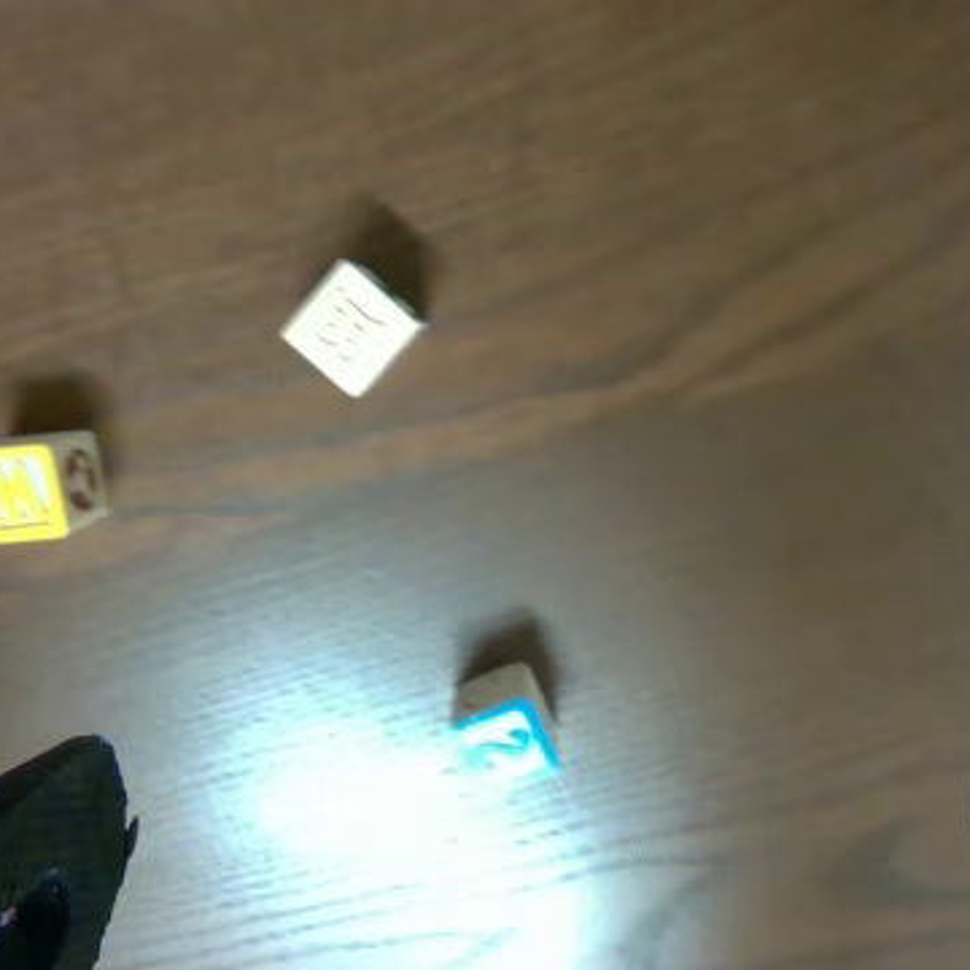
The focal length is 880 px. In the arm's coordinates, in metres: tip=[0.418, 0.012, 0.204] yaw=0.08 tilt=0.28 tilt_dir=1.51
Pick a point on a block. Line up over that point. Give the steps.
Block: at (33, 480)
Spot straight below the gripper: (516, 489)
Gap right in the picture ≈ -0.151 m
Gap up in the picture ≈ 0.007 m
Picture right, in the arm's axes = (cos(yaw), sin(yaw)) = (cos(0.08), sin(0.08)) = (0.997, 0.080)
Picture up, in the arm's axes = (-sin(yaw), cos(yaw)) = (-0.080, 0.997)
Move = gap right × picture right + gap up × picture up = -0.151 × (0.997, 0.080) + 0.007 × (-0.080, 0.997) = (-0.151, -0.005) m
Target = tip + move = (0.418, 0.012) + (-0.151, -0.005) = (0.267, 0.007) m
Distance to move = √((-0.151)² + (-0.005)²) = 0.151 m
Lined up before moving (within 0.02 m)? 0.151 ≥ 0.02, so no
